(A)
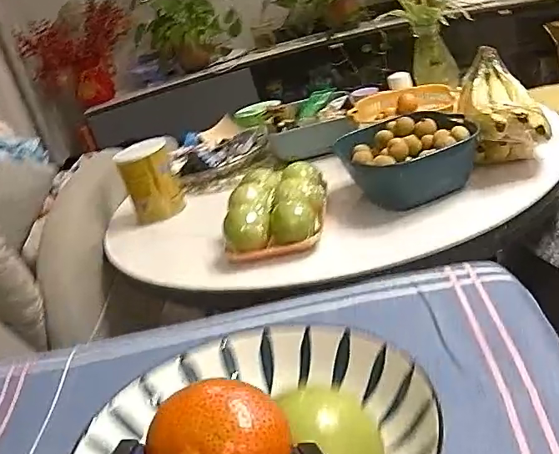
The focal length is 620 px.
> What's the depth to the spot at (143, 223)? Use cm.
Around 99.3 cm.
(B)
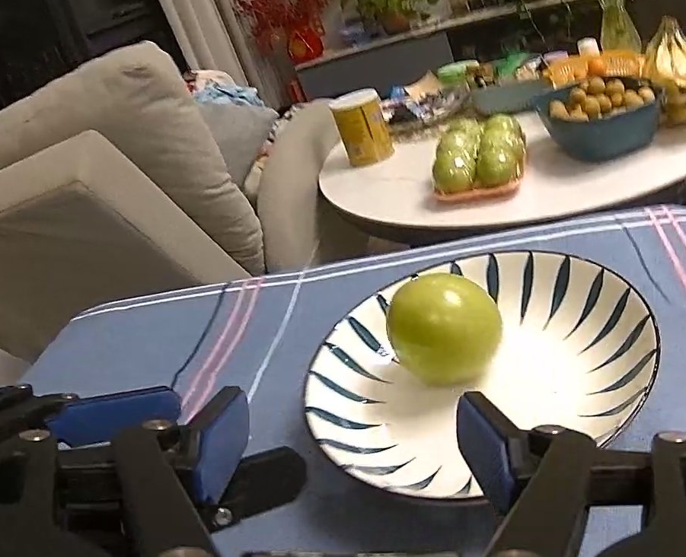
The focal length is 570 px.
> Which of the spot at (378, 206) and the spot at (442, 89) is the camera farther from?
The spot at (442, 89) is more distant.
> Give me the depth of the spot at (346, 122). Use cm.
I'd estimate 95.0 cm.
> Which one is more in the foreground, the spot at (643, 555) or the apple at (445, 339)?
The spot at (643, 555) is nearer.
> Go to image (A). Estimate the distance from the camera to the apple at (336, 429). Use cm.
Roughly 23.0 cm from the viewpoint.
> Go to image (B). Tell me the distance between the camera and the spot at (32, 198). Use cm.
Roughly 54.8 cm from the viewpoint.
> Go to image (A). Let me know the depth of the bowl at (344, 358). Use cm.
Roughly 32.0 cm.
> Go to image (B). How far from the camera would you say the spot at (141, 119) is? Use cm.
The spot at (141, 119) sits about 61.9 cm away.
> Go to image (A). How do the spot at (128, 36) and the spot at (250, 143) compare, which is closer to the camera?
The spot at (250, 143) is closer to the camera.
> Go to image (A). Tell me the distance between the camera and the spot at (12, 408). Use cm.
The camera is 39.6 cm from the spot at (12, 408).
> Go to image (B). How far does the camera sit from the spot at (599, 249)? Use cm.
That's 36.0 cm.
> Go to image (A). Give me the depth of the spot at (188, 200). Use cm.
103.8 cm or so.
